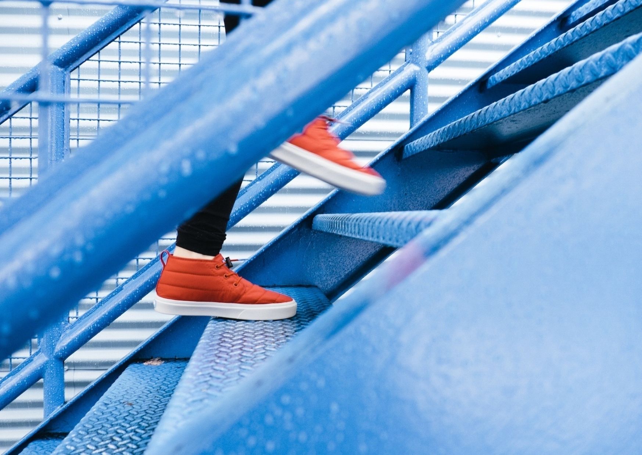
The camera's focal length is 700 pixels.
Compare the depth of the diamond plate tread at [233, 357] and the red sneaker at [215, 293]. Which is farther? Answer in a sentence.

Between the diamond plate tread at [233, 357] and the red sneaker at [215, 293], the one lying at greater depth is the red sneaker.

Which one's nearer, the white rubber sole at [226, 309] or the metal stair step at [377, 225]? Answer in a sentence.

Between the white rubber sole at [226, 309] and the metal stair step at [377, 225], the one more in the foreground is the metal stair step.

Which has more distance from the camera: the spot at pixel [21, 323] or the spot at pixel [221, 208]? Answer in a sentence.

Between the spot at pixel [221, 208] and the spot at pixel [21, 323], the greater distance from the camera belongs to the spot at pixel [221, 208].

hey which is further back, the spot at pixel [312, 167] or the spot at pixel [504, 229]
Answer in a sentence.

Between the spot at pixel [312, 167] and the spot at pixel [504, 229], the greater distance from the camera belongs to the spot at pixel [312, 167].

